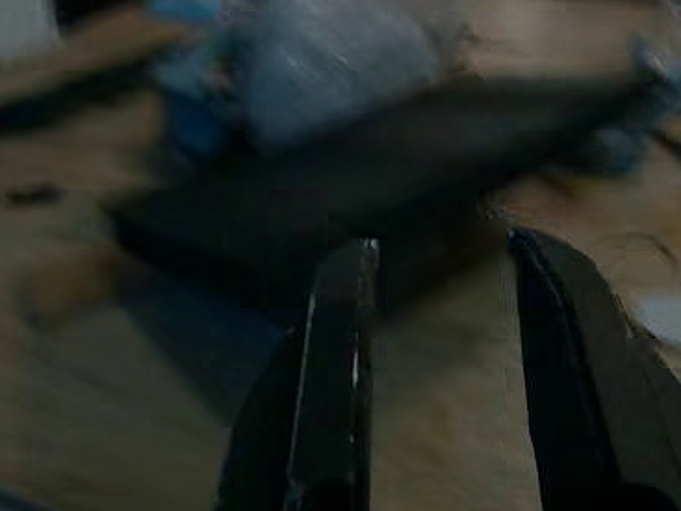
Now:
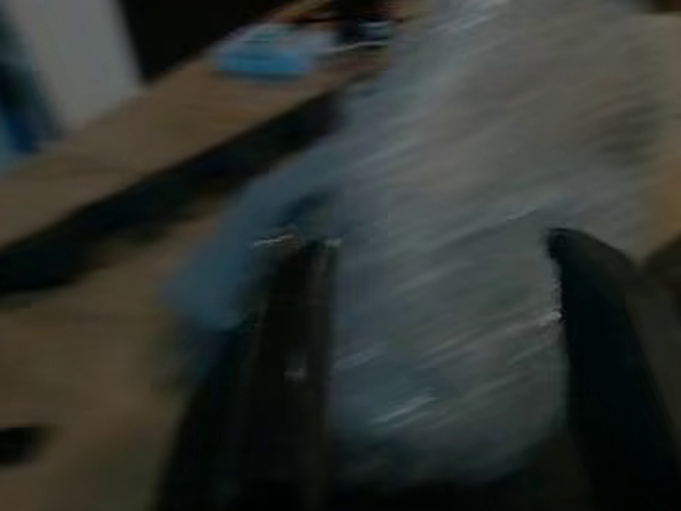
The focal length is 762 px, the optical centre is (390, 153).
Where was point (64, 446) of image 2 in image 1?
[75, 192]
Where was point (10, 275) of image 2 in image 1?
[16, 120]
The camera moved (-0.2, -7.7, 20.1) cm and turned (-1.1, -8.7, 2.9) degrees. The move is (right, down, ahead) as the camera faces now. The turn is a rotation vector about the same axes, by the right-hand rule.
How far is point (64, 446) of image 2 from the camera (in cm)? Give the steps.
Same point in image 1: (75, 192)
Lens distortion: small
With the camera's turn undone = (75, 192) rotated by (1.1, 8.7, -2.9) degrees = (205, 188)
Parallax in y = 188 - 446 = -258 px
Pixels from centre = 188 - 153 = 35 px
Depth = (focal length * move down - pixels from centre * move ahead) / parallax = (762 * (-7.7) - 35 * 20.1) / (-258) = (-5867.4 - 703.5) / (-258) = -6570.9 / (-258) = 25.5 cm
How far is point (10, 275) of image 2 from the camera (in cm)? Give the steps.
Same point in image 1: (16, 120)
Lens distortion: small
With the camera's turn undone = (16, 120) rotated by (1.1, 8.7, -2.9) degrees = (149, 123)
Parallax in y = 123 - 275 = -152 px
Pixels from centre = 123 - 153 = -30 px
Depth = (focal length * move down - pixels from centre * move ahead) / parallax = (762 * (-7.7) - (-30) * 20.1) / (-152) = (-5867.4 - (-603)) / (-152) = -5264.4 / (-152) = 34.6 cm
